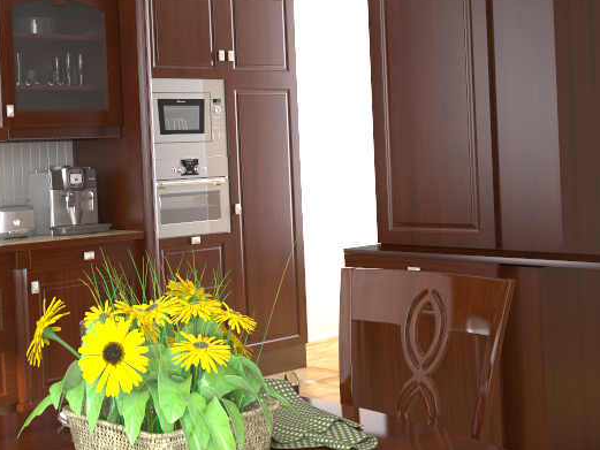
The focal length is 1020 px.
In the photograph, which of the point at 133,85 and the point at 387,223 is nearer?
the point at 387,223

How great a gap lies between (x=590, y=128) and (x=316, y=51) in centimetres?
315

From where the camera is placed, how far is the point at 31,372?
14.1ft

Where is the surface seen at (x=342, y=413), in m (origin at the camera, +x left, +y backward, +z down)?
(-0.06, -1.53, 0.28)

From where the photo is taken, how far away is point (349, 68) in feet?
21.4

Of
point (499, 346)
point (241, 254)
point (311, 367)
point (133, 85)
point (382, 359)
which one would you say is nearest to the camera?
point (499, 346)

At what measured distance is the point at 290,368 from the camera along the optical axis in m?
5.44

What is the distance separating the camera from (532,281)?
3.21 metres

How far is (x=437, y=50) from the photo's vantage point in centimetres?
351

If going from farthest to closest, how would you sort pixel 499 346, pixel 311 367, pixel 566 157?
pixel 311 367, pixel 566 157, pixel 499 346

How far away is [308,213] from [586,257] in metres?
3.27

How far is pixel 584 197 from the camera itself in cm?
336

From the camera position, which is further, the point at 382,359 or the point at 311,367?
the point at 311,367

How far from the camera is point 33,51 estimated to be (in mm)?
4405

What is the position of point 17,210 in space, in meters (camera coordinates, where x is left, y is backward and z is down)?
(1.27, -4.49, -0.06)

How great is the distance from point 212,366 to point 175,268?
147 inches

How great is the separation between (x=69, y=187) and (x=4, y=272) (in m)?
0.61

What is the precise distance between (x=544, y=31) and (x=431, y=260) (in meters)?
0.81

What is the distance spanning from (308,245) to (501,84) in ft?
10.0

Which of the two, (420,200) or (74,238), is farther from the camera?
(74,238)

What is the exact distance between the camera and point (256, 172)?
5.21 meters

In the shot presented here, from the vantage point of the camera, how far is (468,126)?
11.3 feet

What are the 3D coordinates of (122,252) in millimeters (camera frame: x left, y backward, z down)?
(812, -4626, 128)
